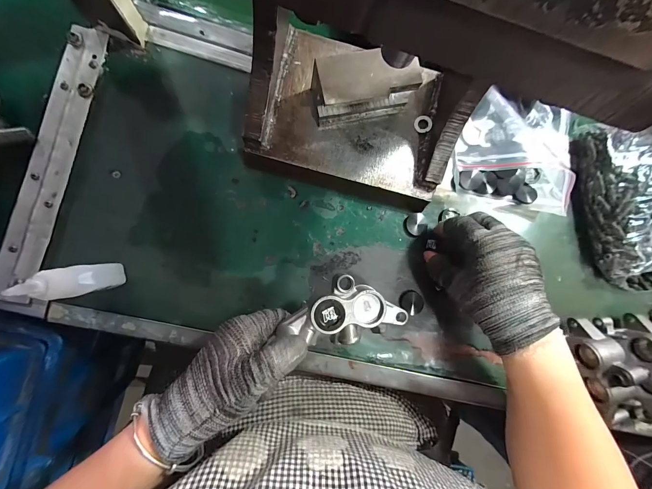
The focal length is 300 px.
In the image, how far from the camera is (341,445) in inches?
9.16

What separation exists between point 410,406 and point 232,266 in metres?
0.24

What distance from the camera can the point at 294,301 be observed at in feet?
0.98

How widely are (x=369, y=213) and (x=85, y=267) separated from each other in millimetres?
257

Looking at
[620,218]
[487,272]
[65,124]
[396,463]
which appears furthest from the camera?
[620,218]

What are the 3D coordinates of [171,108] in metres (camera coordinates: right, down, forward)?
(-0.153, -0.135, 0.294)

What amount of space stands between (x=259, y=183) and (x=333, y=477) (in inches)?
10.00

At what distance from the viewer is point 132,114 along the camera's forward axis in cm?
28.6

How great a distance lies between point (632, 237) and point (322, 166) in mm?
346

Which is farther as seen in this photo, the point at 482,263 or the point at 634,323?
the point at 634,323

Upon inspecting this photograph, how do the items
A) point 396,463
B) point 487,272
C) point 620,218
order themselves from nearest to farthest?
point 396,463, point 487,272, point 620,218

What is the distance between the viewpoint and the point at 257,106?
0.850 feet

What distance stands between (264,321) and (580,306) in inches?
14.22

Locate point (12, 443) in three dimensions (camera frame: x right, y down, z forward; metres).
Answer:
(-0.310, 0.197, 0.293)

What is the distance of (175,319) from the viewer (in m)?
0.28

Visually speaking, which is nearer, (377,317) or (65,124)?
(377,317)

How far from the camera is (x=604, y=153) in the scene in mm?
329

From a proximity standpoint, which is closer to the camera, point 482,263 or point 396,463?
point 396,463

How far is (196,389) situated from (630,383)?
0.38 metres

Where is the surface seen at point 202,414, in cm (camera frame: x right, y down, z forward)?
(-8.3, 11.4, 19.9)

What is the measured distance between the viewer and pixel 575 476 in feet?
0.75

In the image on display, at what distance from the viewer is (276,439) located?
24.0 cm

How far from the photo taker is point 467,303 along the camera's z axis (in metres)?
0.26
